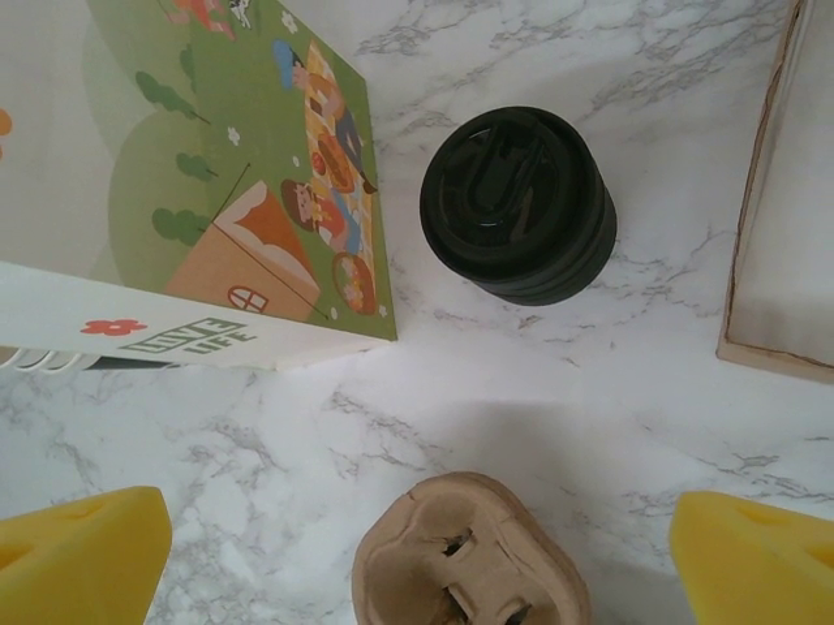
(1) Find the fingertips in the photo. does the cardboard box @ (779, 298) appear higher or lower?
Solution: higher
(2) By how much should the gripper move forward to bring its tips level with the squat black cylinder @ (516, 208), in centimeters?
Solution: 17.0 cm
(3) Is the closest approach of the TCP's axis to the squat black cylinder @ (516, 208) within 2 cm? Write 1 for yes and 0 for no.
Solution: 0
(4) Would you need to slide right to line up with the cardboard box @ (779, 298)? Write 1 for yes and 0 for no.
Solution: 1
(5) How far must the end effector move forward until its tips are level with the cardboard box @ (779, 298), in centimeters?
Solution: 14.1 cm
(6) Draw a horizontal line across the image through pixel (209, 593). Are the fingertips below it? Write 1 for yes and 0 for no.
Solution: 0
